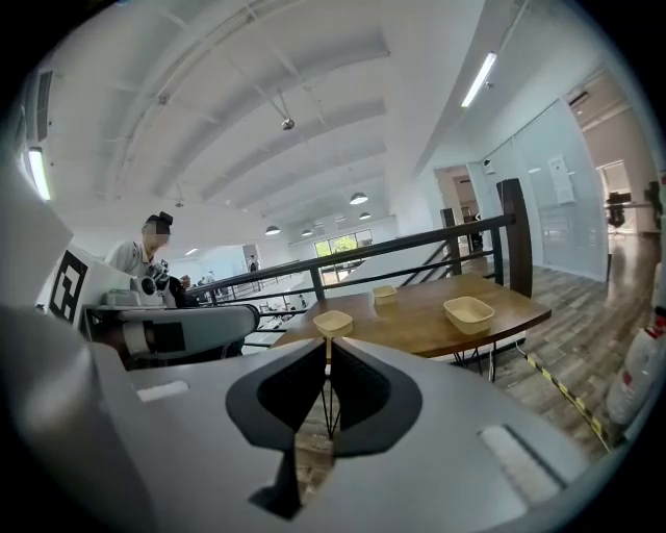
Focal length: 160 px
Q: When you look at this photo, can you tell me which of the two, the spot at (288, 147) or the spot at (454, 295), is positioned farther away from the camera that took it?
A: The spot at (288, 147).
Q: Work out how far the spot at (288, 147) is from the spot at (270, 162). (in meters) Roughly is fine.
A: Approximately 0.7 m.
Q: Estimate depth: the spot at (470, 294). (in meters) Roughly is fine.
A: Approximately 0.5 m.
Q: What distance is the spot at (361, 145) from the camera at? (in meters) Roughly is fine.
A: Approximately 3.5 m.
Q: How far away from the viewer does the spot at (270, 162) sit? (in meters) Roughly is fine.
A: Approximately 3.5 m.
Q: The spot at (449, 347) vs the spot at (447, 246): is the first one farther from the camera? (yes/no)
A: No.
